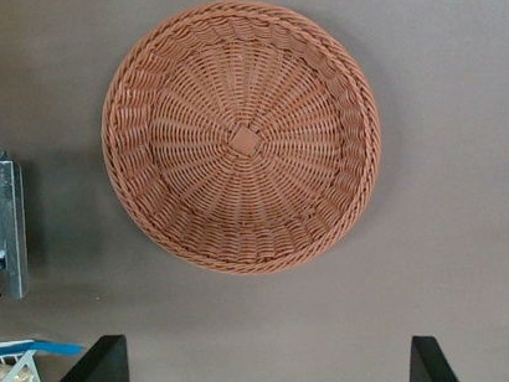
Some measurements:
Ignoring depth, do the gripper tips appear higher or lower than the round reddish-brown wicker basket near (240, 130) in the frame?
Lower.

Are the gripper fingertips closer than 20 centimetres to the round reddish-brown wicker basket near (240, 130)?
No.

